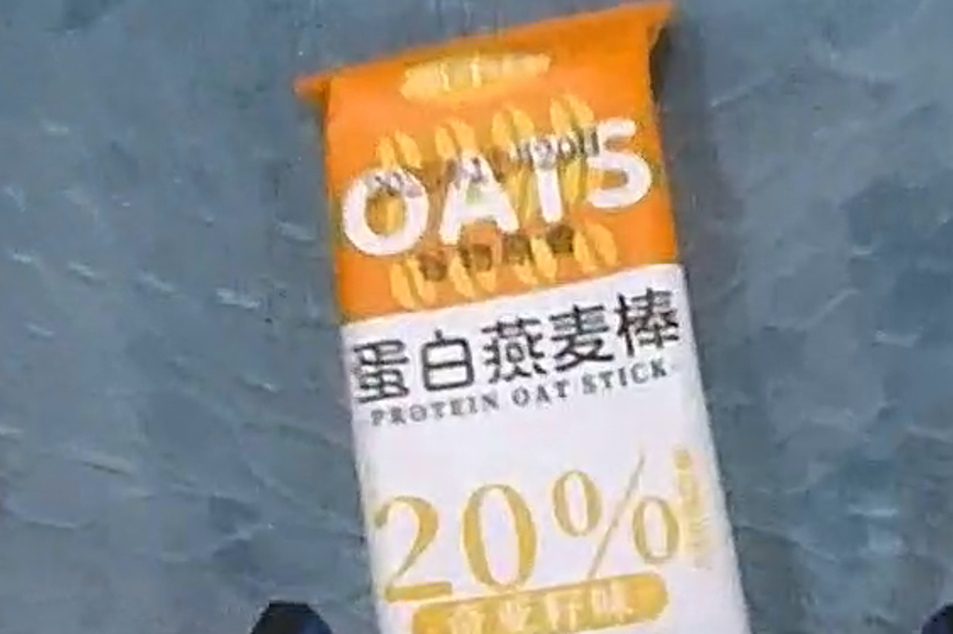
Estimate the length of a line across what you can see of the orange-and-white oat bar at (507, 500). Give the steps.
Actual span ~ 4.1 cm
Endpoints: (362, 526), (717, 464)
Apparent span = sqrt((717 - 362)**2 + (526 - 464)**2) = 360 px
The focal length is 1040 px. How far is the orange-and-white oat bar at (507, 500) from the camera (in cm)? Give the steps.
Distance = focal length * actual span / apparent span = 1040 * 4.1 / 360 = 11.8 cm
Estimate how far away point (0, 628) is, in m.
0.139
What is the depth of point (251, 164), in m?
0.150
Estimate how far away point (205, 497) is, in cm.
14.0
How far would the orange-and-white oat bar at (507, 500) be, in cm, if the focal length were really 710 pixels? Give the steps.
Distance = focal length * actual span / apparent span = 710 * 4.1 / 360 = 8.1 cm
